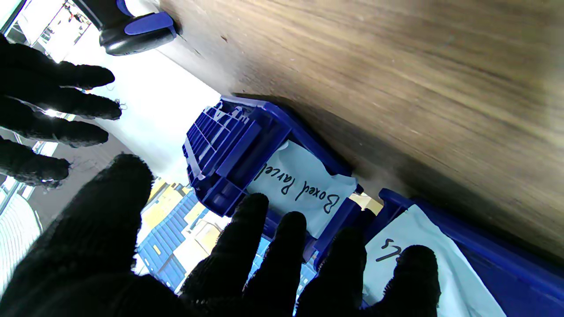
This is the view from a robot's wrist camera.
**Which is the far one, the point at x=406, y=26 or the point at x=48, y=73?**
The point at x=48, y=73.

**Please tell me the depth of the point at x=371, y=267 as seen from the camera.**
22.1 cm.

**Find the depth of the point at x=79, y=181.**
77.9 cm.

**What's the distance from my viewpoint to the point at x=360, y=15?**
9.3 cm.

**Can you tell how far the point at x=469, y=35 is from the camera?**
7.1 cm.

